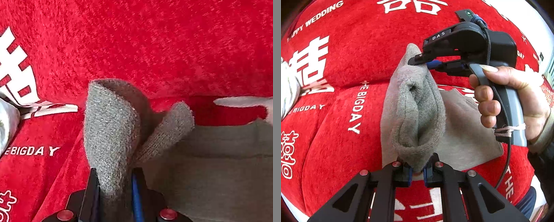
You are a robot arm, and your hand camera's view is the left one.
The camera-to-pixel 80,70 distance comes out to 11.4 inches.
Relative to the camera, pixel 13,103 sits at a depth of 22.8 inches.
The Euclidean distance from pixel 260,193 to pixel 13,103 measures 26.1 inches.
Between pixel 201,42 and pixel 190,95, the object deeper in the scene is pixel 190,95.
